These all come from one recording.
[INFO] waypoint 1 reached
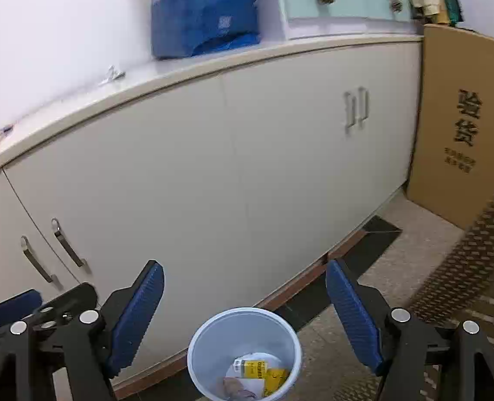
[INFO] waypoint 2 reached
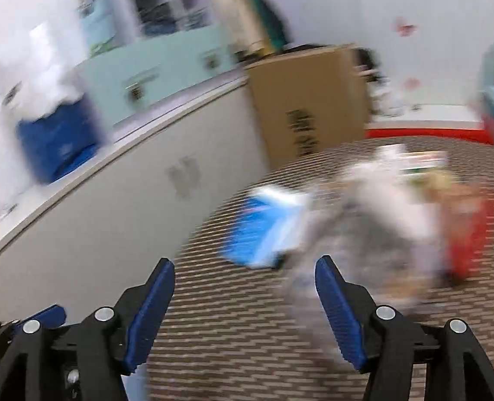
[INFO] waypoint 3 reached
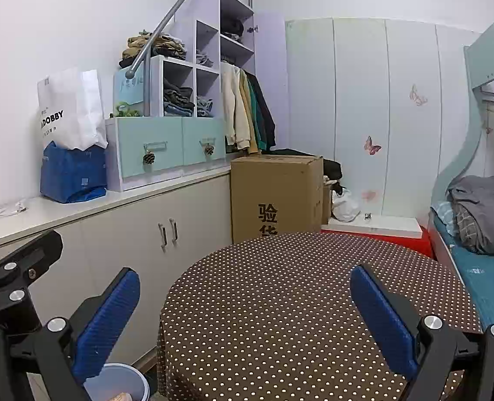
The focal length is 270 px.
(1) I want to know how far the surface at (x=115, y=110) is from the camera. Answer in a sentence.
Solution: That's 118.2 cm.
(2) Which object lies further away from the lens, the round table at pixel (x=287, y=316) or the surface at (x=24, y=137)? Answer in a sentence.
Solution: The surface at (x=24, y=137) is farther.
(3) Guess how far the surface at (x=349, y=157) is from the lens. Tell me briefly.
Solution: 181.1 cm, roughly.
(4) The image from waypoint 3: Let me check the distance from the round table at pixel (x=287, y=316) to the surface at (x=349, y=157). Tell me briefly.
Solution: About 165.9 cm apart.
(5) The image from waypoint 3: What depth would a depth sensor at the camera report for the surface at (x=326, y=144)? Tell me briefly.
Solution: Close to 186.5 cm.
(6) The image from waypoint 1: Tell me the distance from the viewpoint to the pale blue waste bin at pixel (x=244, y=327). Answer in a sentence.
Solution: It's about 62.7 cm away.
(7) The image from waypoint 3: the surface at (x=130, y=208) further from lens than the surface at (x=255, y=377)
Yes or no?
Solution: Yes
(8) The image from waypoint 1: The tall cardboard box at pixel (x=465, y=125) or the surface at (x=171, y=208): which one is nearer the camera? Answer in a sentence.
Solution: The surface at (x=171, y=208) is nearer.
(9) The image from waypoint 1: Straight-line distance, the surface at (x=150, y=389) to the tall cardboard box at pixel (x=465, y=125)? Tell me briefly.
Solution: Around 146.6 cm.
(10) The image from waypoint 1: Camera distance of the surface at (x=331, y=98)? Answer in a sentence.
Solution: It's 58.8 cm away.
